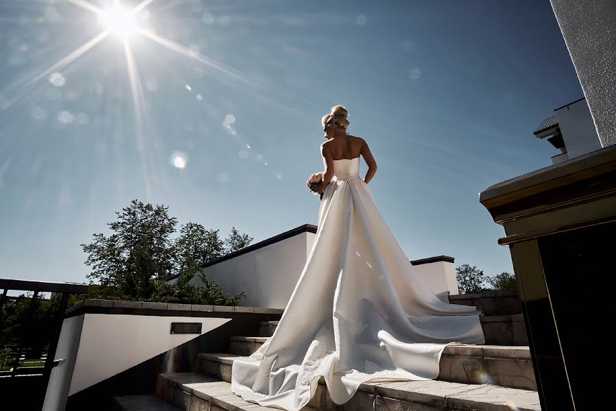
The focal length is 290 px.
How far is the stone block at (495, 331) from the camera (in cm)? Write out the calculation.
Opposite edges: (483, 333), (512, 333)
Real size ≈ 22.1 cm
Apparent size = 512 - 483 = 29 px
Distance = focal length · real size / apparent size = 290 · 22.1 / 29 = 221.0 cm
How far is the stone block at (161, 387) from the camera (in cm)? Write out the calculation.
Opposite edges: (163, 374), (160, 397)
Real size ≈ 28.7 cm
Apparent size = √((163 - 160)² + (397 - 374)²) = 23 px
Distance = focal length · real size / apparent size = 290 · 28.7 / 23 = 361.9 cm
